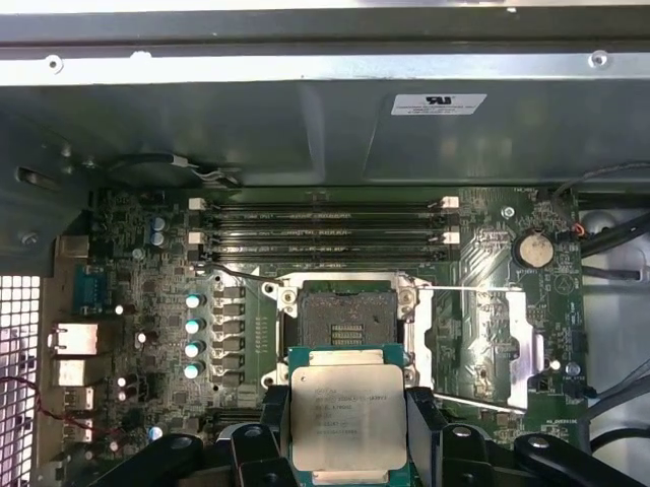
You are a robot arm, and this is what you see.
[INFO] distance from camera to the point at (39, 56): 103mm
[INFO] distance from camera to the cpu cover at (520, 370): 195mm
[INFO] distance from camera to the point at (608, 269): 259mm
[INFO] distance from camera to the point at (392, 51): 101mm
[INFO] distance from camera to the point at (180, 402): 240mm
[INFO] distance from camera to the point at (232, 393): 241mm
